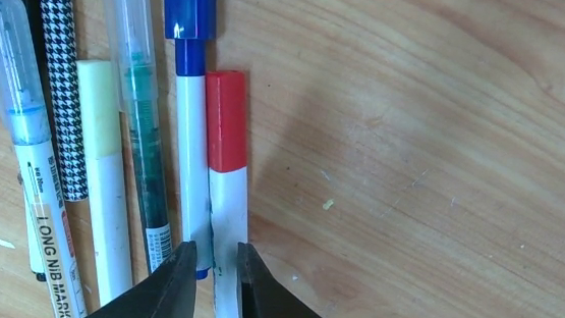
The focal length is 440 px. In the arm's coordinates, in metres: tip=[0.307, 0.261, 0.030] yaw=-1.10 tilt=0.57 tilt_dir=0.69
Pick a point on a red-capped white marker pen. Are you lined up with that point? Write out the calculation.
Red-capped white marker pen: pixel (226, 189)
Going straight down, the gripper lands at: (216, 253)
Error right in the image ≈ 0.003 m
Error up in the image ≈ 0.024 m
Image right, in the arm's axes = (cos(yaw), sin(yaw)) = (cos(-1.10), sin(-1.10)) = (0.454, -0.891)
Image up, in the arm's axes = (-sin(yaw), cos(yaw)) = (0.891, 0.454)
Move = error right · image right + error up · image up = 0.003 · (0.454, -0.891) + 0.024 · (0.891, 0.454) = (0.023, 0.008) m
Goal = tip + move = (0.307, 0.261) + (0.023, 0.008) = (0.330, 0.269) m
Distance to move = √(0.023² + 0.008²) = 0.024 m
Lined up (within 0.02 m)? 0.024 ≥ 0.02, so no
